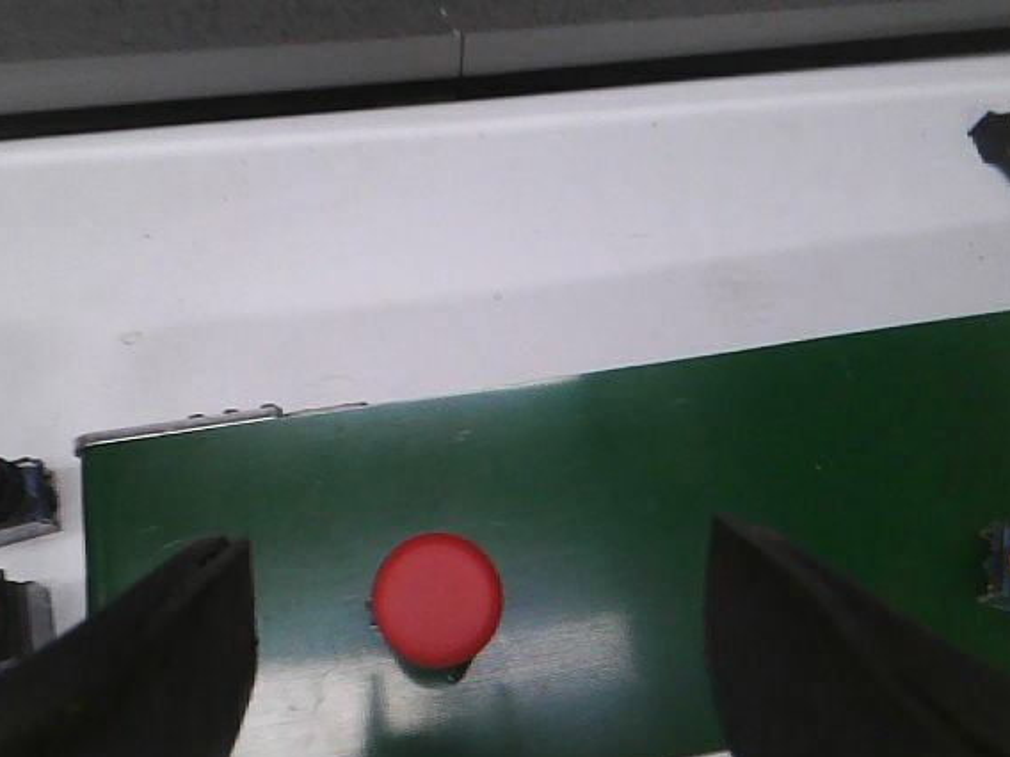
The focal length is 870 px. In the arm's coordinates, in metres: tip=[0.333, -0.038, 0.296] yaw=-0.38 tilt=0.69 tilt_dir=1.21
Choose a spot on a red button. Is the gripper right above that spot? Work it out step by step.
Red button: pixel (438, 596)
Going straight down, the gripper lands at: (462, 672)
Error right in the image ≈ -0.008 m
Error up in the image ≈ 0.020 m
Image right, in the arm's axes = (cos(yaw), sin(yaw)) = (cos(-0.38), sin(-0.38)) = (0.929, -0.371)
Image up, in the arm's axes = (-sin(yaw), cos(yaw)) = (0.371, 0.929)
Move = error right × image right + error up × image up = -0.008 × (0.929, -0.371) + 0.020 × (0.371, 0.929) = (0.000, 0.022) m
New position = tip + move = (0.333, -0.038) + (0.000, 0.022) = (0.333, -0.016) m
Distance to move = √(0.000² + 0.022²) = 0.022 m
Lined up (within 0.02 m)? 0.022 ≥ 0.02, so no
